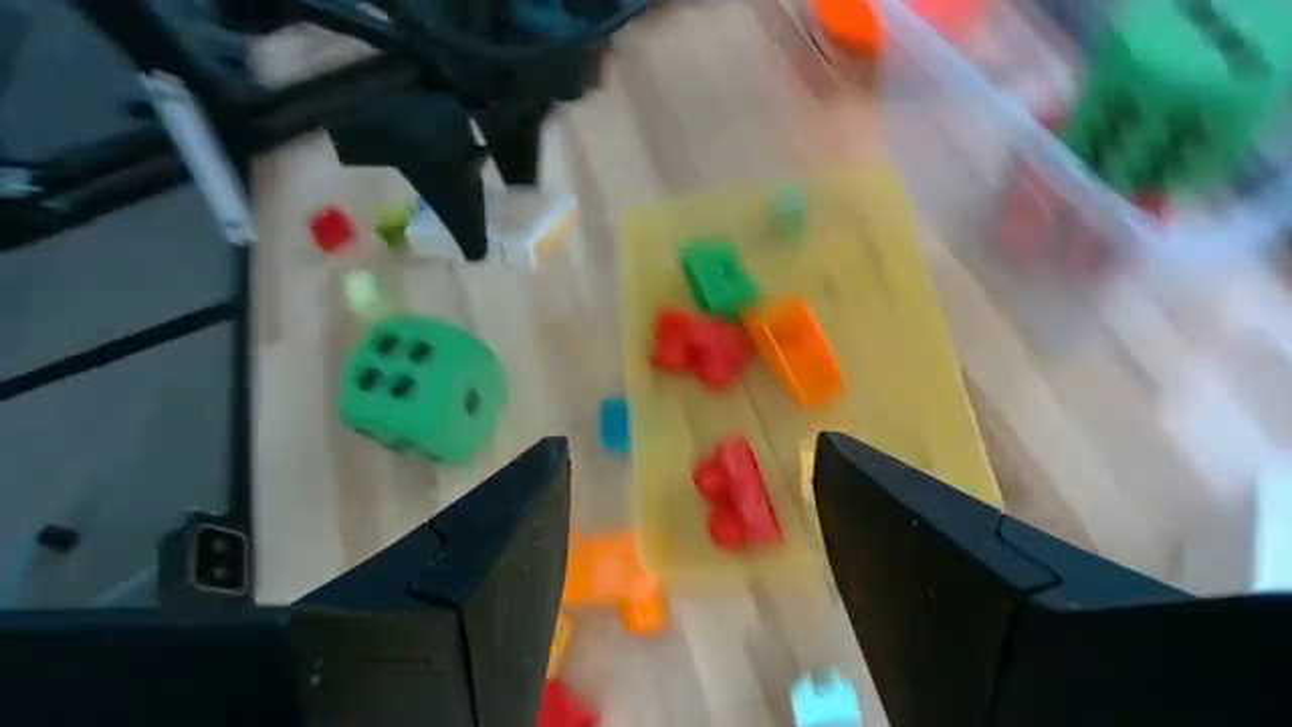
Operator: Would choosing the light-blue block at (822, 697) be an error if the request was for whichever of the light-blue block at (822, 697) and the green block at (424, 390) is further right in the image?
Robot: no
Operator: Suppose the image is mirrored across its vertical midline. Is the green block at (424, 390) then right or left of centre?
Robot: right
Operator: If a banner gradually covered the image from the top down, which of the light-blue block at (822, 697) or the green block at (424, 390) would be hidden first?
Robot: the green block
